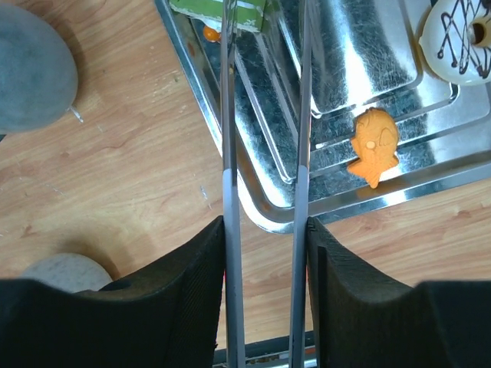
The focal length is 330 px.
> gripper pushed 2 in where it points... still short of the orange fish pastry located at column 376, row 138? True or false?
True.
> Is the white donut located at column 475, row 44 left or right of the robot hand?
Right.
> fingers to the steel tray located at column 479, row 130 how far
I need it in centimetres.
20.5 cm.
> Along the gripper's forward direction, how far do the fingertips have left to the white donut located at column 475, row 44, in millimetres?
128 mm.
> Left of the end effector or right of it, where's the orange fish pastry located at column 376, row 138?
Right.
